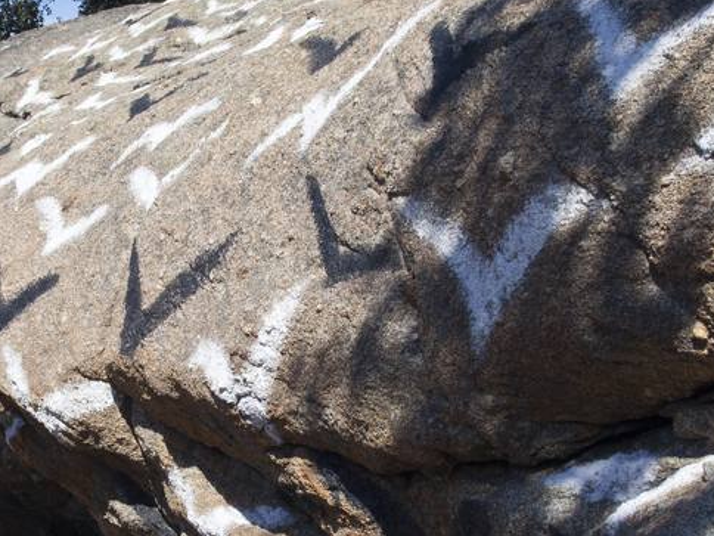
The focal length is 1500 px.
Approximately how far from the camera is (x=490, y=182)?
292 cm

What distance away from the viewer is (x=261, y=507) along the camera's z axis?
11.7 feet

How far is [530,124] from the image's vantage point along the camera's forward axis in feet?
9.49

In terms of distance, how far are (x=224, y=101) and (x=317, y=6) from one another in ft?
3.25

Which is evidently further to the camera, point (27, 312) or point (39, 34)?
point (39, 34)

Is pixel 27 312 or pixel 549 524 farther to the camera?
pixel 27 312

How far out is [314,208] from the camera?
3377mm

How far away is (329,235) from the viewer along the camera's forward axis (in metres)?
3.30

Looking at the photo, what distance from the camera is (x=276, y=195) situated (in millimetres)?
3521

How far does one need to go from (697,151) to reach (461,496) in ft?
2.76

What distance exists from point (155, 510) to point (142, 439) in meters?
0.35

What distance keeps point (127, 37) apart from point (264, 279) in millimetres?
4031

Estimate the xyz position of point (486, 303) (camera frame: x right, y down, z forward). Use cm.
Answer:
(24, 7, 286)

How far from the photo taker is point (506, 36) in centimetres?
312

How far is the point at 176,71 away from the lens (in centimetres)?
563

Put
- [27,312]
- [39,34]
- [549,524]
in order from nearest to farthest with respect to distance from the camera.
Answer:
1. [549,524]
2. [27,312]
3. [39,34]

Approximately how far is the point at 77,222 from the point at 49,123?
1572 millimetres

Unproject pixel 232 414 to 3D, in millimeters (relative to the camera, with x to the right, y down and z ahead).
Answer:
(-283, 332, 3387)

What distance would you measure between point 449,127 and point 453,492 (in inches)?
28.9

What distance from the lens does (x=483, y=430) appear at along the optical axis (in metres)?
2.89

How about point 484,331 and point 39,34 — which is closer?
point 484,331

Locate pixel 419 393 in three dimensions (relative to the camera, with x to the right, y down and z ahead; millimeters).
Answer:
(122, 248, 2972)

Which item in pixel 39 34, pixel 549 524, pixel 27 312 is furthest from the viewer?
pixel 39 34
